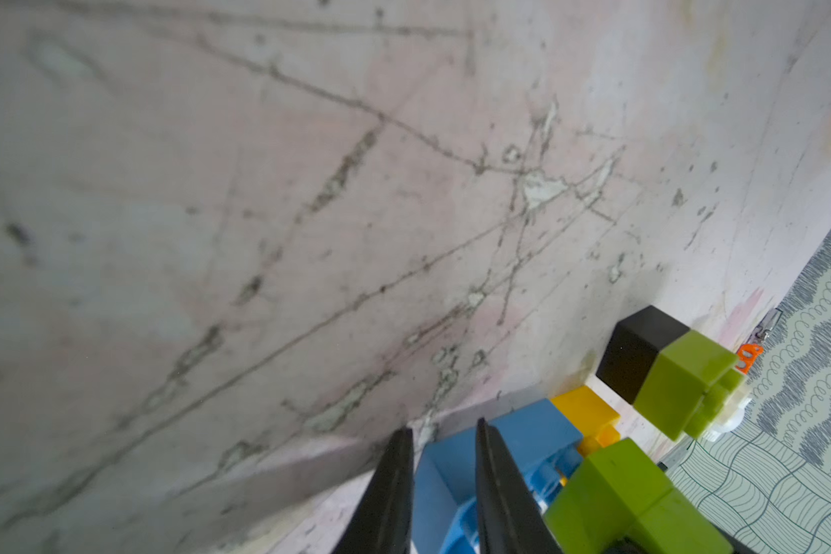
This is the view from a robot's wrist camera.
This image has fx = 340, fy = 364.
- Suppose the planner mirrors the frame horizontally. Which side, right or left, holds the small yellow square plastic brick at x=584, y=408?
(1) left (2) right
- (1) left
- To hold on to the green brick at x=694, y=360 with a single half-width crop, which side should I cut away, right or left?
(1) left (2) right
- (1) left
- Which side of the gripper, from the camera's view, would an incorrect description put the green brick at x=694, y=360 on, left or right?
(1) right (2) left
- (2) left
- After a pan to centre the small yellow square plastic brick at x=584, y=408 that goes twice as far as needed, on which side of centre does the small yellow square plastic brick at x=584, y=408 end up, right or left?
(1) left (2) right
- (1) left
